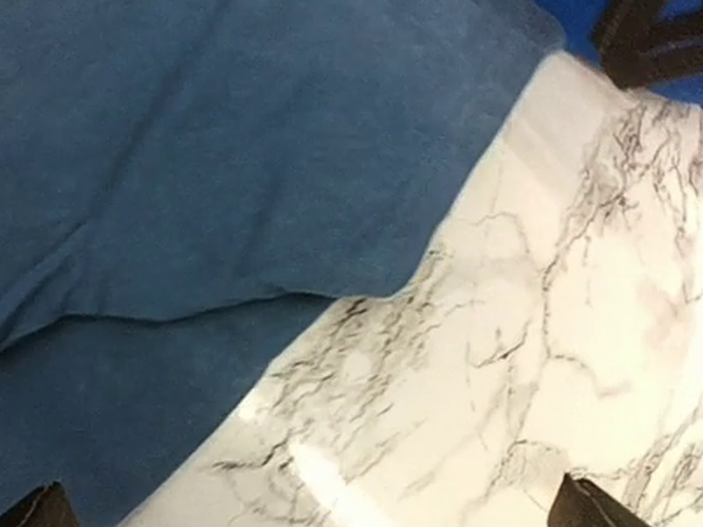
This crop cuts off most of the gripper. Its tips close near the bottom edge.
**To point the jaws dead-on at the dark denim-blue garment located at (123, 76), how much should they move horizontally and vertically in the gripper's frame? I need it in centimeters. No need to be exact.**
Left by 8 cm; up by 5 cm.

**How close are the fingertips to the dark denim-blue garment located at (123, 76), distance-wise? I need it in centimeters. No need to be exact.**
19 cm.

